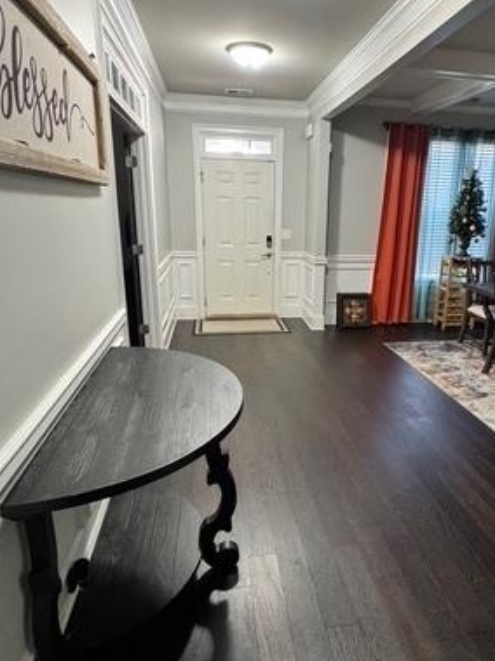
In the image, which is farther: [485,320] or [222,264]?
[222,264]

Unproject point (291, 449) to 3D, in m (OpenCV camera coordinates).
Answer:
(0.28, 0.70, 2.58)

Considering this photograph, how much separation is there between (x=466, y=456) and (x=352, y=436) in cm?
67

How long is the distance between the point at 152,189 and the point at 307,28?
1669 mm

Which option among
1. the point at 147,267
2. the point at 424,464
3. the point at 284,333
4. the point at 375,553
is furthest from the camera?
the point at 284,333

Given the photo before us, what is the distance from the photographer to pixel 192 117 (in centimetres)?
492

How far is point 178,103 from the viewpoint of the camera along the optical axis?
484 cm

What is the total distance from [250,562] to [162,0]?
3.08m

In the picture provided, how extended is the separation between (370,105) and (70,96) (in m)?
4.15

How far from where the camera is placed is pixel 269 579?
1697 millimetres

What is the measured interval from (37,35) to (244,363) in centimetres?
299

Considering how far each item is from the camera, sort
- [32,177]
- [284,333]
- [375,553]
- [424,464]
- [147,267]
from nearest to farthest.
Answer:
[32,177]
[375,553]
[424,464]
[147,267]
[284,333]

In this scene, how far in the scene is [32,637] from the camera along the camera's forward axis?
122 cm

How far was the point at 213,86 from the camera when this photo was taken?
4.48 m

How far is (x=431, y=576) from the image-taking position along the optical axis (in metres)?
1.66

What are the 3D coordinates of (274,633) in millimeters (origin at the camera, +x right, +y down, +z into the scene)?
(100, 1026, 1479)

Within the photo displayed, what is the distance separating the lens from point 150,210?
364cm

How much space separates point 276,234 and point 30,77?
4204 mm

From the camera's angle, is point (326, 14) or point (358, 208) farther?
point (358, 208)

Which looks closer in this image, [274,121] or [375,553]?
[375,553]

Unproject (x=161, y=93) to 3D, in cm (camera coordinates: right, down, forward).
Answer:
(-84, -239, 457)

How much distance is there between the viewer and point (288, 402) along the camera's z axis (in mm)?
3210

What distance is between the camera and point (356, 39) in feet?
9.94
